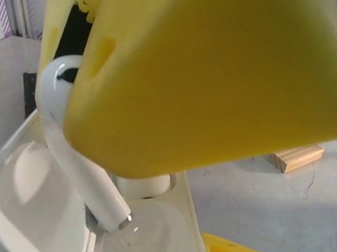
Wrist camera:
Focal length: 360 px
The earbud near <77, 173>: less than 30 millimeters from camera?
No.
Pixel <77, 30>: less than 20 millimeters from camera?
No.
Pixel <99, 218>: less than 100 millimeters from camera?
Yes.
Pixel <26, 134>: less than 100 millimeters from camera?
Yes.
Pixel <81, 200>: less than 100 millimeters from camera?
Yes.
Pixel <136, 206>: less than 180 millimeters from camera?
Yes.
